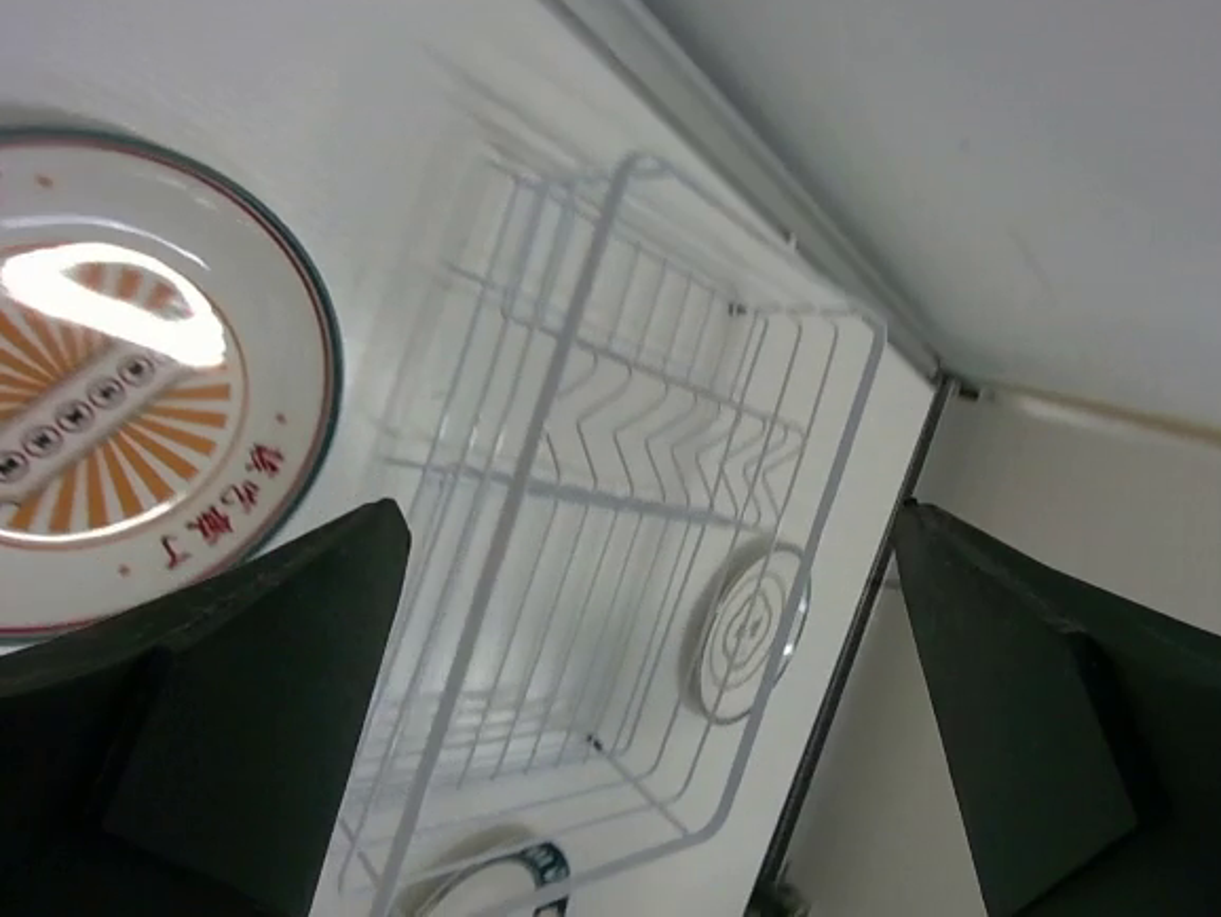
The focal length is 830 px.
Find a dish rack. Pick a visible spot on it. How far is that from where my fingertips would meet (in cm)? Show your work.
Where the fingertips would meet: at (646, 514), depth ≈ 14.9 cm
Dish rack: at (622, 383), depth ≈ 57.2 cm
Ahead = object depth - fingertip depth = 57.2 - 14.9 = 42.3 cm
Right of the fingertips ≈ -3.6 cm
Down from the fingertips ≈ -3.7 cm
Total distance = √(ahead² + right² + down²) = √(42.3² + (-3.6)² + (-3.7)²) = 42.6 cm
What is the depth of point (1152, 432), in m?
1.07
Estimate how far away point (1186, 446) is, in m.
1.05
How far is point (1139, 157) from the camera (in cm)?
52.6
